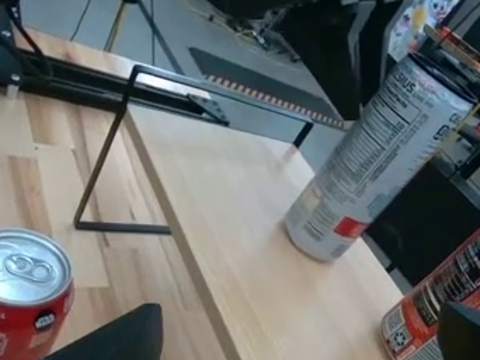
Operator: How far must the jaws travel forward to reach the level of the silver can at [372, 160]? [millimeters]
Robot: 204 mm
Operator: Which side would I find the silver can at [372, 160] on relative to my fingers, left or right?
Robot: right
